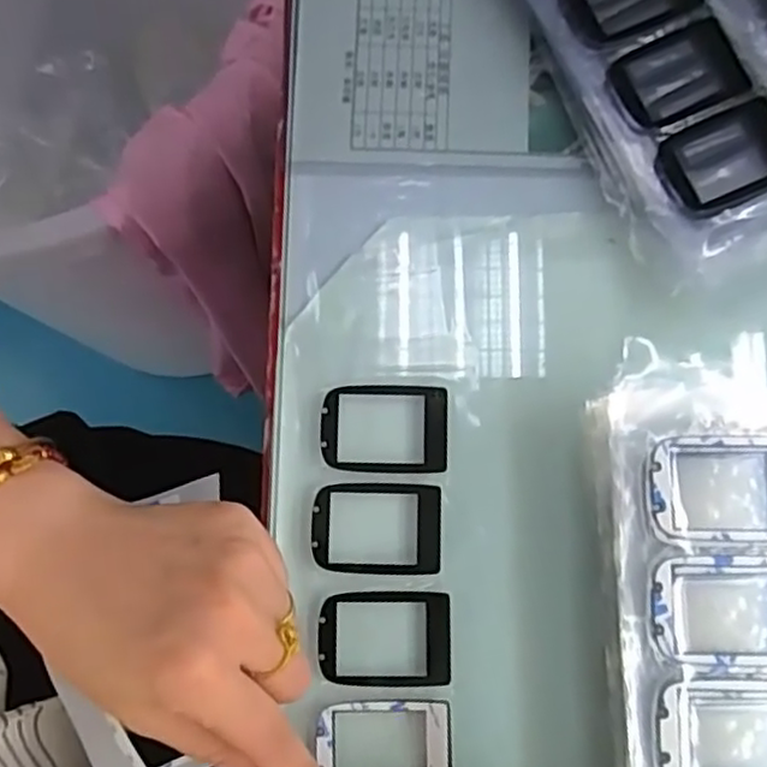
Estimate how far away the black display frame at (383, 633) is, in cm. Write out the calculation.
Opposite edges: (317, 638), (450, 638)
Physical size ≈ 5.2 cm
Size in the image = 450 − 317 = 133 px
Focal length ≈ 750 px
Distance from the camera = focal length × physical size ÷ size in the image = 750 × 5.2 ÷ 133 = 29.3 cm
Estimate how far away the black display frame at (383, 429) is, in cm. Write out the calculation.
Opposite edges: (319, 429), (448, 429)
Physical size ≈ 5.3 cm
Size in the image = 448 − 319 = 129 px
Distance from the camera = focal length × physical size ÷ size in the image = 750 × 5.3 ÷ 129 = 30.8 cm
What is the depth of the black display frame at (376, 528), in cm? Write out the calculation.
Opposite edges: (311, 528), (441, 528)
Physical size ≈ 5.2 cm
Size in the image = 441 − 311 = 130 px
Distance from the camera = focal length × physical size ÷ size in the image = 750 × 5.2 ÷ 130 = 30.0 cm
